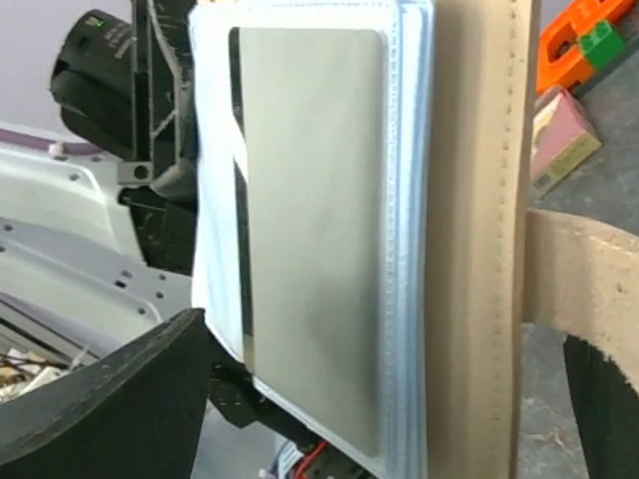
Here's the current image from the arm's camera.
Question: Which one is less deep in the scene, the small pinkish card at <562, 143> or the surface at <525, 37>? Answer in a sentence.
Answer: In the depth comparison of the small pinkish card at <562, 143> and the surface at <525, 37>, the closer one is the surface at <525, 37>.

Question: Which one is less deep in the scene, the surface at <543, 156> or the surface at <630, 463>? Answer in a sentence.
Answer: In the depth comparison of the surface at <543, 156> and the surface at <630, 463>, the closer one is the surface at <630, 463>.

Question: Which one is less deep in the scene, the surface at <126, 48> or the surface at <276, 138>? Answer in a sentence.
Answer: In the depth comparison of the surface at <126, 48> and the surface at <276, 138>, the closer one is the surface at <276, 138>.

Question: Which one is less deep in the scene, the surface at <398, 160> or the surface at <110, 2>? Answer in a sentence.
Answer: In the depth comparison of the surface at <398, 160> and the surface at <110, 2>, the closer one is the surface at <398, 160>.

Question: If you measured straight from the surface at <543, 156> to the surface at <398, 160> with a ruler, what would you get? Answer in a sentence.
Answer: The 3D distance between the surface at <543, 156> and the surface at <398, 160> comes to 45.3 centimetres.

